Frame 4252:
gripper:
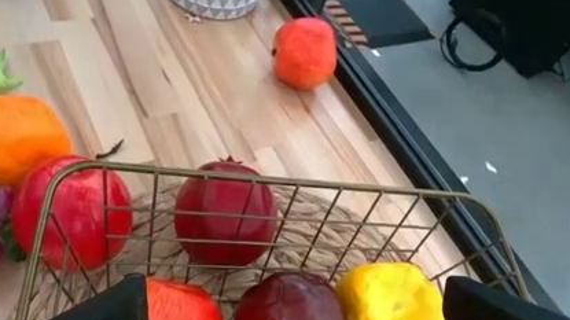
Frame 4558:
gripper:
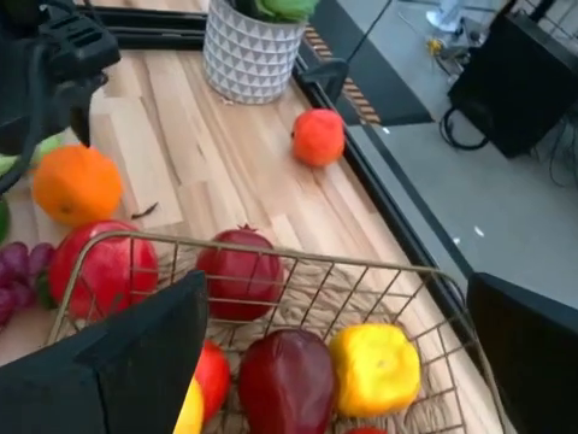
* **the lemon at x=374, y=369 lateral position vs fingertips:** Right 4.1 cm
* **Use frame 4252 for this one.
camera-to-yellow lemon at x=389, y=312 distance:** 30.4 cm
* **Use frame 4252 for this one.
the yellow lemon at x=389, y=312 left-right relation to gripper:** Right
